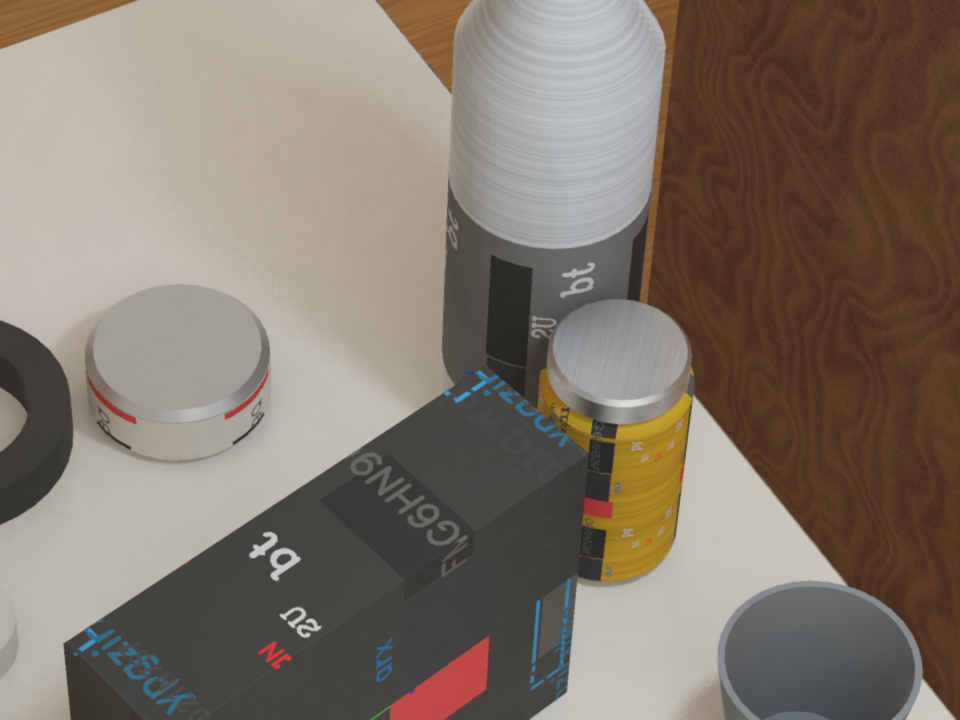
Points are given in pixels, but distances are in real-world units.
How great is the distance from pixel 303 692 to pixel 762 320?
817mm

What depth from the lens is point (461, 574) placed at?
133.0cm

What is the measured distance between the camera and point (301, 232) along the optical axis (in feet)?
5.394

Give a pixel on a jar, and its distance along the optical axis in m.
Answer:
(624,426), 1.427 m

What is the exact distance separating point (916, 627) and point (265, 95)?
0.575m

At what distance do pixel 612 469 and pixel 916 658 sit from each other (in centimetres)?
15.4

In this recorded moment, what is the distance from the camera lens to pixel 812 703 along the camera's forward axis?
1457mm

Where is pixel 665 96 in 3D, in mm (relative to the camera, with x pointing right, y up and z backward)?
(156, 222, -2836)

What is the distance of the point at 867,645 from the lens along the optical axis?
1423 mm

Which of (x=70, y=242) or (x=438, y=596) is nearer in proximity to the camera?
(x=438, y=596)

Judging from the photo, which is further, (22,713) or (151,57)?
(151,57)

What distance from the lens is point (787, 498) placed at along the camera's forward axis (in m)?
2.125

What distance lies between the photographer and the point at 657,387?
142.1cm

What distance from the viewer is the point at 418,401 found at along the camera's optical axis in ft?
5.167

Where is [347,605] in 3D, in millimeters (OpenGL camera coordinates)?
(-51, -94, -1290)

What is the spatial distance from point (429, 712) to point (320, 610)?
0.115 meters

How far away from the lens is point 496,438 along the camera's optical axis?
4.421 feet

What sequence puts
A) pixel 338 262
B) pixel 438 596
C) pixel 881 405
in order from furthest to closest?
1. pixel 881 405
2. pixel 338 262
3. pixel 438 596
